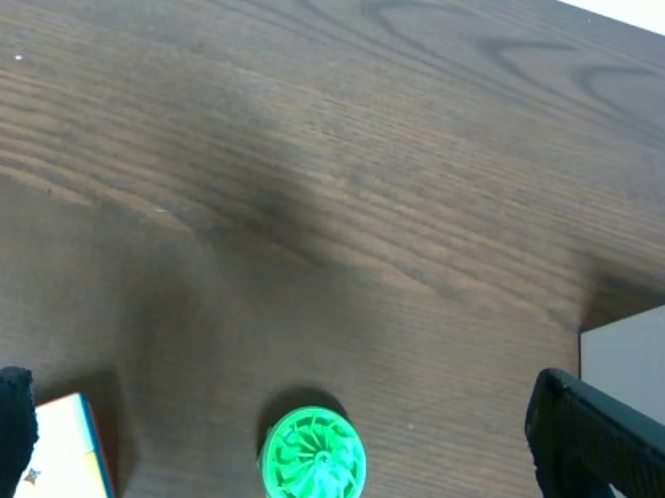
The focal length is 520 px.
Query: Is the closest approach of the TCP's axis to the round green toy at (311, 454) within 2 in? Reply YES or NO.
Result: NO
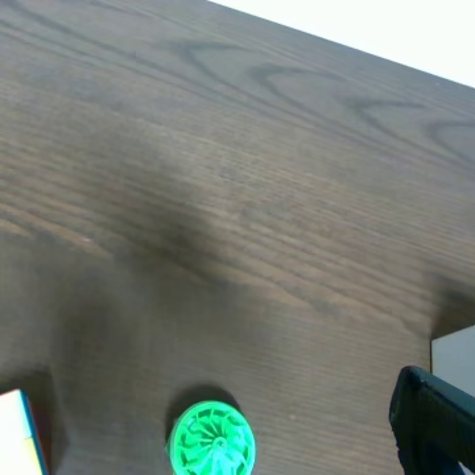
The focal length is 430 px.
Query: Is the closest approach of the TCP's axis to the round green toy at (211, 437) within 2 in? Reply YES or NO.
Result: NO
